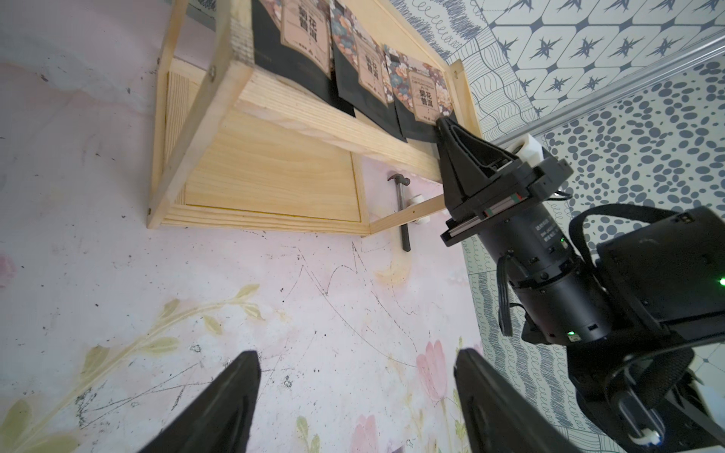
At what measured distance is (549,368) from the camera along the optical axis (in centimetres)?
63.1

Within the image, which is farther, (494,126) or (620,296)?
(494,126)

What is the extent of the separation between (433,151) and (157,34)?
1.139 ft

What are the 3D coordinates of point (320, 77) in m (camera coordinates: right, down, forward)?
(-0.022, -0.077, 0.147)

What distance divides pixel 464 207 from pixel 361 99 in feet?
0.39

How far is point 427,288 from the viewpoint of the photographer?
0.56 meters

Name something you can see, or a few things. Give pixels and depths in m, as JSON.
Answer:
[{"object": "end sachet", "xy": [426, 91], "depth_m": 0.261}]

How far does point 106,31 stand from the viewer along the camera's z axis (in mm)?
265

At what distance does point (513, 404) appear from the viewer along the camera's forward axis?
0.07 meters

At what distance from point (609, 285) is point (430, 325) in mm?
389

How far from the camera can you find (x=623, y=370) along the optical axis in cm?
17.8

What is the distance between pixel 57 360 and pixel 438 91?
0.40m

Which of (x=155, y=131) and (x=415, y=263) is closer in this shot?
(x=155, y=131)

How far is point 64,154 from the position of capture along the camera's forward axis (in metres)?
0.22

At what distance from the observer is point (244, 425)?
0.09m

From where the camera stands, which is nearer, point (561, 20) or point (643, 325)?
point (643, 325)

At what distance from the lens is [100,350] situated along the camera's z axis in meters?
0.20

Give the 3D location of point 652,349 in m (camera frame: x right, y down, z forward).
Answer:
(0.202, 0.083, 0.174)
